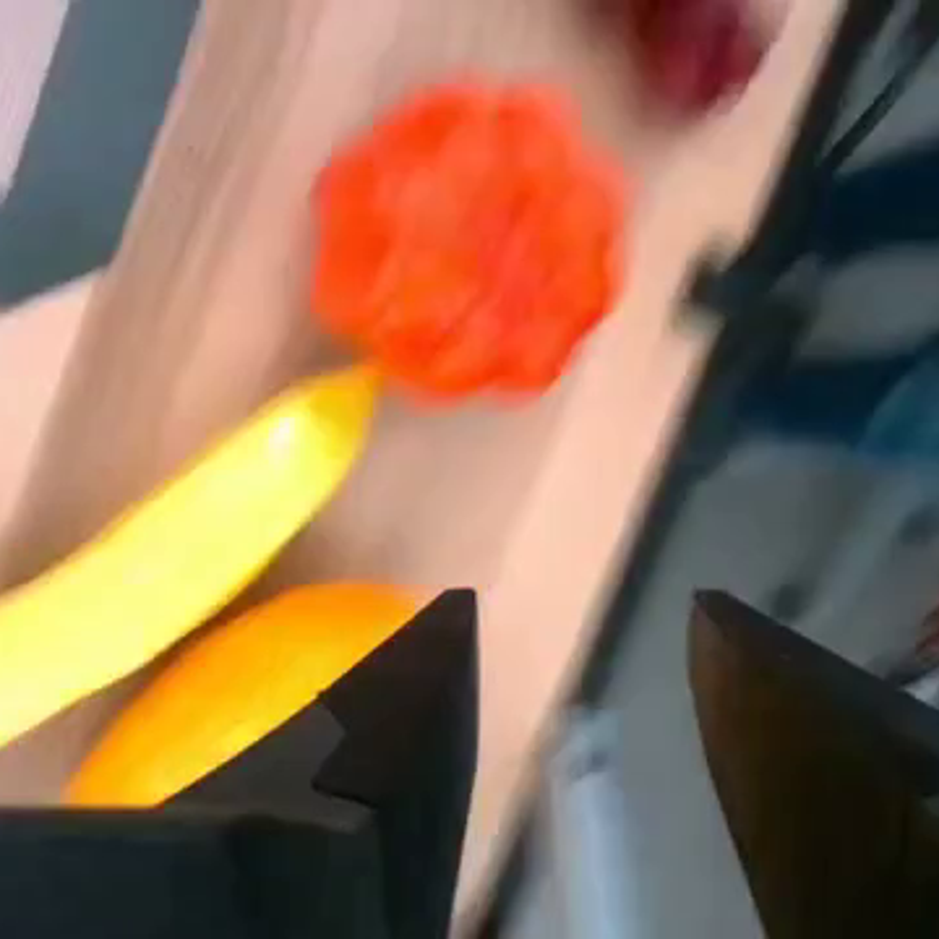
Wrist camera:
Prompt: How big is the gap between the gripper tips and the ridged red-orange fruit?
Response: approximately 106 millimetres

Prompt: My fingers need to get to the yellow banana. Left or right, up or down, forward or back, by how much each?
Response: left: 117 millimetres / down: 40 millimetres / forward: 58 millimetres

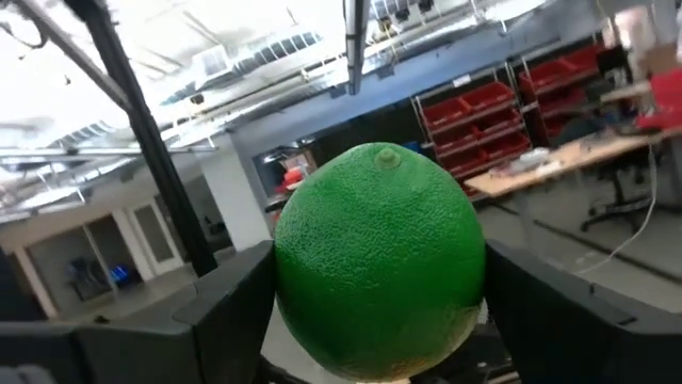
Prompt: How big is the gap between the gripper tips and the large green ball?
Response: approximately 24 millimetres

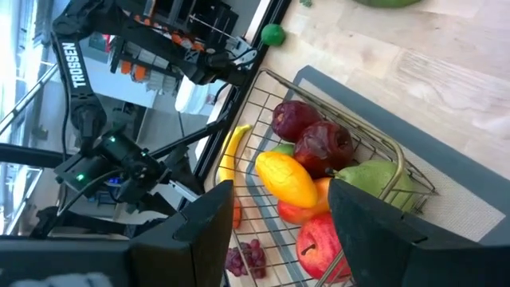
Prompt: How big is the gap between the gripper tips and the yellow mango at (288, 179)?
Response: approximately 211 millimetres

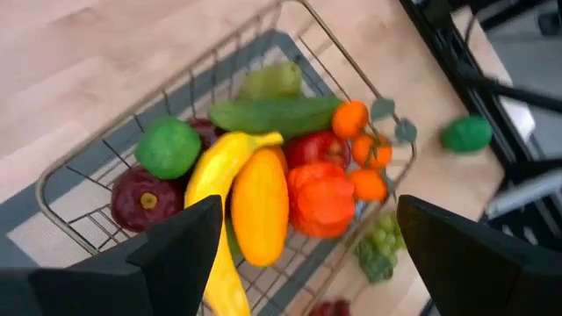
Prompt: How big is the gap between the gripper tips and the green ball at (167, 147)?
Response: approximately 146 millimetres

